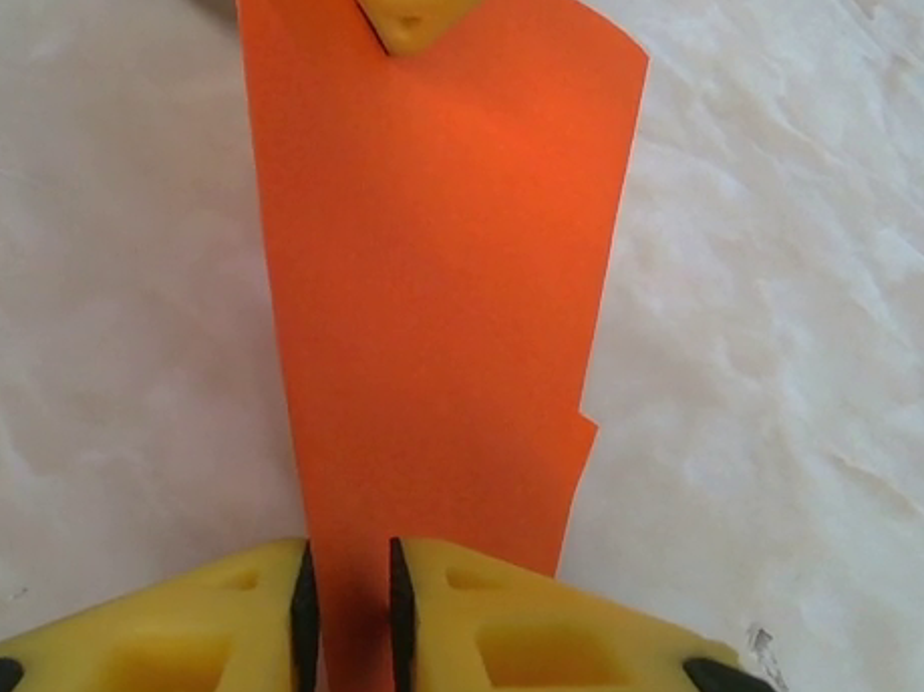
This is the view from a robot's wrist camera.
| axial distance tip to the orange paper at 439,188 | 6 cm |
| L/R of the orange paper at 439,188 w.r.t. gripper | Right |
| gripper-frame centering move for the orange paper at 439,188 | 1 cm to the right and 3 cm up |
